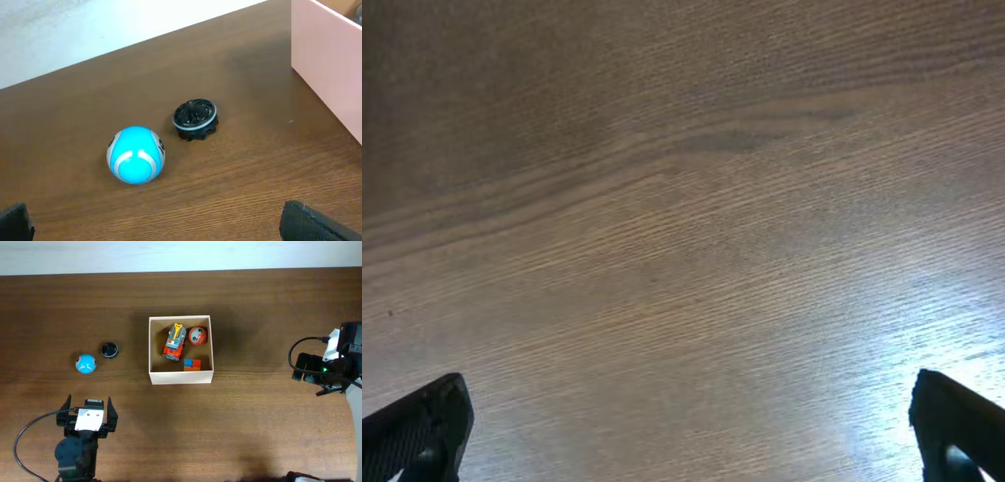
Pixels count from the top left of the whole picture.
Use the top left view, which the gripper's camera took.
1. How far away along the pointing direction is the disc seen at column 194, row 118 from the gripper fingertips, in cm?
20.5 cm.
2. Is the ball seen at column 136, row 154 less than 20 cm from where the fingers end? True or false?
True.
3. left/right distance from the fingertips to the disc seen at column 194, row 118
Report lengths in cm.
4.2 cm right.
